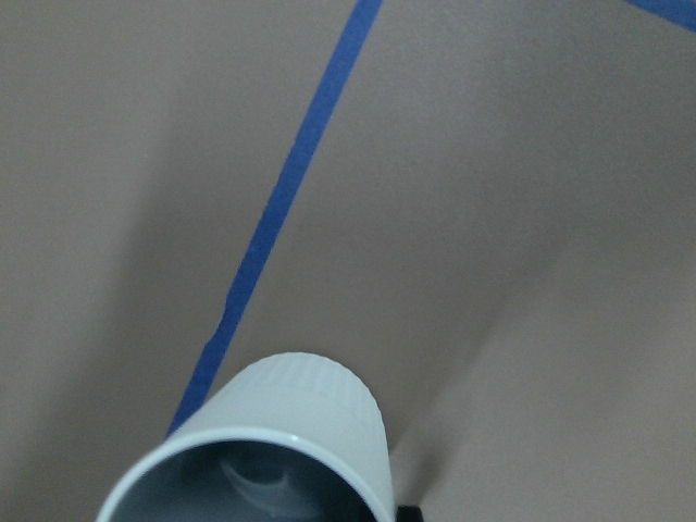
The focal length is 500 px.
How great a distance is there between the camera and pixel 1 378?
0.243 meters

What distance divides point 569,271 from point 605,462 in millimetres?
85

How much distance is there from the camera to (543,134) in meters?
0.204

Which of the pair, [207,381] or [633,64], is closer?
[633,64]

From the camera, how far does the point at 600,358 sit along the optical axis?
0.211 metres

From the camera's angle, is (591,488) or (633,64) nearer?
(633,64)

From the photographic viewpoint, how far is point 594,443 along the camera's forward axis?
0.215m

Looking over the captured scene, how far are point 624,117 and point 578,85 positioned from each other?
0.89 inches

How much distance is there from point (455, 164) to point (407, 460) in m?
0.132

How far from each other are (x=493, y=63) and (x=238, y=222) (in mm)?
125

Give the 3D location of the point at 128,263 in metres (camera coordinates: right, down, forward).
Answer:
(-0.101, 0.002, 0.229)

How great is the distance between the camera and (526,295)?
21.2cm

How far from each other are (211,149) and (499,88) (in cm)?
12.4

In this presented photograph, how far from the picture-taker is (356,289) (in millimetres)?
219

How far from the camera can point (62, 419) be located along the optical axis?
0.792 feet

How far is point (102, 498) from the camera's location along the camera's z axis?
24.4 centimetres

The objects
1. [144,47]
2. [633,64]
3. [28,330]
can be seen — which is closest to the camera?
[633,64]

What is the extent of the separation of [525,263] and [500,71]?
0.079 metres

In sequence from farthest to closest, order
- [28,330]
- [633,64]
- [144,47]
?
[28,330] → [144,47] → [633,64]

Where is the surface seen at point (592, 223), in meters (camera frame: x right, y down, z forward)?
(0.099, -0.015, 0.206)

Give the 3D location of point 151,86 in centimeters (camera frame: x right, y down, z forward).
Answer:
(-8.6, -7.5, 21.9)

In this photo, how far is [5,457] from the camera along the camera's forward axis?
24.7 cm
